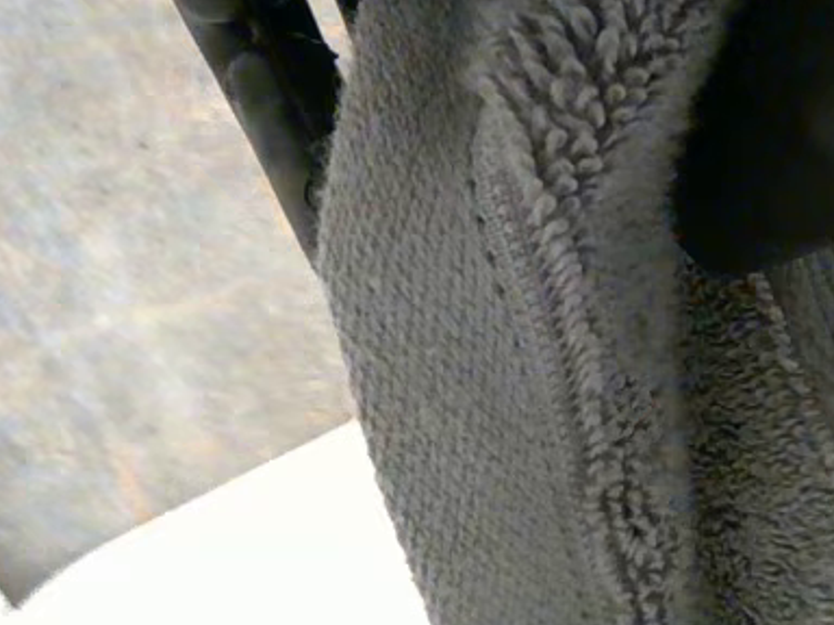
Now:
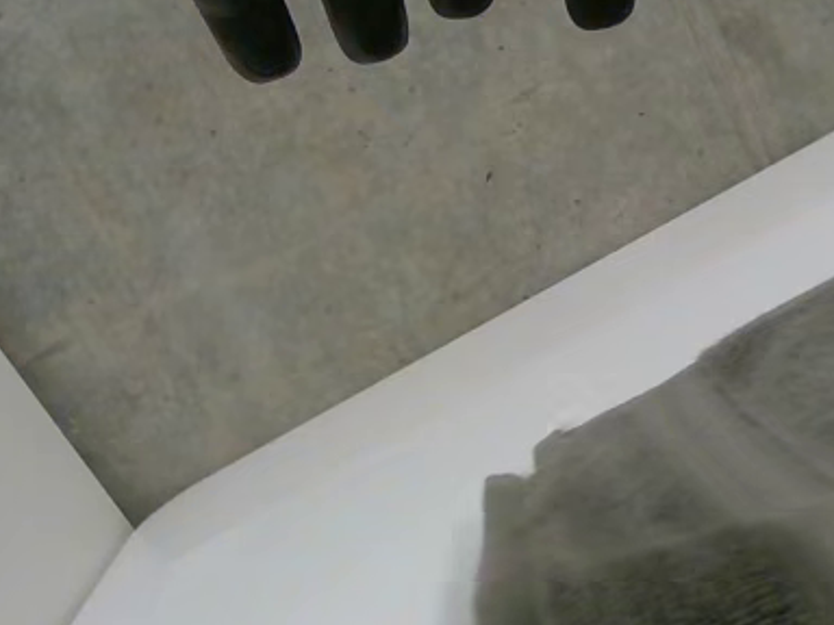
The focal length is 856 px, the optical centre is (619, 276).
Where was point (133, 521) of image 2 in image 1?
[11, 597]
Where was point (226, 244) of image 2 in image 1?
[150, 276]
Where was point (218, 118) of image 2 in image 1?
[149, 129]
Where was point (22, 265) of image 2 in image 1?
out of view
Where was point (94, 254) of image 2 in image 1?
out of view
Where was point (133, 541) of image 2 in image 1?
out of view
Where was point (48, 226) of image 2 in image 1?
out of view
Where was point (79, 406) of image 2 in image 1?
out of view
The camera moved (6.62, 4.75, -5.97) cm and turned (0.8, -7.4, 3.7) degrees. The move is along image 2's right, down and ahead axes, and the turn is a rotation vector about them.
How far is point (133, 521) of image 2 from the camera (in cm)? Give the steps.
Match in image 1: (11, 597)
Lens distortion: small
With the camera's turn undone = (11, 597) rotated by (-0.8, 7.4, -3.7) degrees = (181, 618)
Parallax in y = 618 - 521 = 97 px
Pixels from centre = 618 - 276 = 342 px
Depth = (focal length * move down - pixels from centre * move ahead) / parallax = (856 * 4.75 - 342 * (-5.97)) / 97 = (4066 - (-2041.74)) / 97 = 6107.74 / 97 = 63.0 cm
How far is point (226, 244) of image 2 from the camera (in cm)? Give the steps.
Match in image 1: (150, 276)
Lens distortion: small
With the camera's turn undone = (150, 276) rotated by (-0.8, 7.4, -3.7) degrees = (286, 313)
Parallax in y = 313 - 244 = 69 px
Pixels from centre = 313 - 276 = 37 px
Depth = (focal length * move down - pixels from centre * move ahead) / parallax = (856 * 4.75 - 37 * (-5.97)) / 69 = (4066 - (-220.89)) / 69 = 4286.89 / 69 = 62.1 cm
